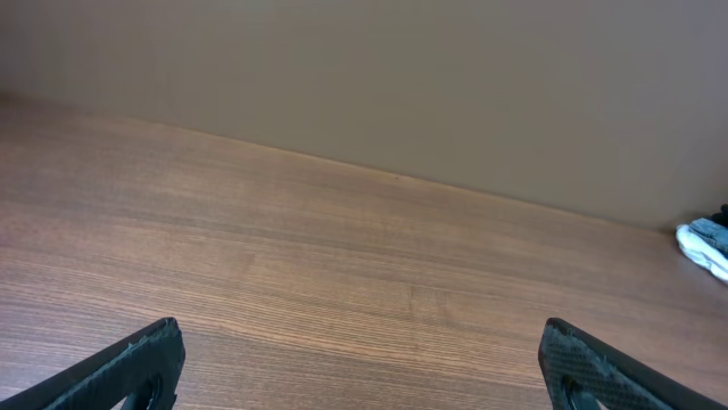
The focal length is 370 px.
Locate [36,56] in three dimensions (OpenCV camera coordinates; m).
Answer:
(-0.481, -0.219, 0.537)

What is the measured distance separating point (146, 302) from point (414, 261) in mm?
271

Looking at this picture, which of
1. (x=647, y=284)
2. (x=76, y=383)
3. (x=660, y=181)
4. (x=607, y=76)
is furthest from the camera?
(x=660, y=181)

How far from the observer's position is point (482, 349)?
1.100 ft

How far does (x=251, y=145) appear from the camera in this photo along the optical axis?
603 millimetres

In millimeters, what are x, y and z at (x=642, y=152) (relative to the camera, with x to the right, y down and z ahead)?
(460, -89, 606)

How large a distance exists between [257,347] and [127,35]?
0.494 m

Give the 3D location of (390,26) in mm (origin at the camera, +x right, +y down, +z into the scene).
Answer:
(36, -248, 509)

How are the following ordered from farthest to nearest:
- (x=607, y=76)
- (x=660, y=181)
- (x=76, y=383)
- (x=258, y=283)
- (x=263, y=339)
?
1. (x=660, y=181)
2. (x=607, y=76)
3. (x=258, y=283)
4. (x=263, y=339)
5. (x=76, y=383)

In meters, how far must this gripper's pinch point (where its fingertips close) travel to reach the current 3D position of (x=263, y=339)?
0.224

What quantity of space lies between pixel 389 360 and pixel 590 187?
0.531 metres

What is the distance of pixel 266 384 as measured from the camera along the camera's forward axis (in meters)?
0.260

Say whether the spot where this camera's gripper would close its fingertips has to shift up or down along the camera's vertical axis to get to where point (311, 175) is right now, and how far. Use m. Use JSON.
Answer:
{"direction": "up", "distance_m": 0.079}

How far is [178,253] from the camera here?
13.86 inches

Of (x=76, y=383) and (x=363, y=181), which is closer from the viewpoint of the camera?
(x=76, y=383)

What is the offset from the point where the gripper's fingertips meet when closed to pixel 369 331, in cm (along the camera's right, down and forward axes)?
(0.5, 7.7, 22.8)

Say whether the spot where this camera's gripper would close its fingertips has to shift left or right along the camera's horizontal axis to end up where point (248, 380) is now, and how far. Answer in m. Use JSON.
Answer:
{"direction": "left", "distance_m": 0.081}

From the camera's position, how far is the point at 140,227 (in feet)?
1.221

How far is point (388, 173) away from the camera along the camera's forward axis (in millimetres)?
626

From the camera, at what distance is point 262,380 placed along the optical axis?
0.859 ft

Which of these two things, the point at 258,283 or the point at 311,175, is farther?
the point at 311,175

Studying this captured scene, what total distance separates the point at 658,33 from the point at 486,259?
1.319 ft

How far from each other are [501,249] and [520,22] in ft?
1.028

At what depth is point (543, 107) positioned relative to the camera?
569 millimetres

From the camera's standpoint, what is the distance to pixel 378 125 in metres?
0.588

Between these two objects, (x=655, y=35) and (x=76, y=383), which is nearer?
(x=76, y=383)

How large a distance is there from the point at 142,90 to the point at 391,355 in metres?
0.538
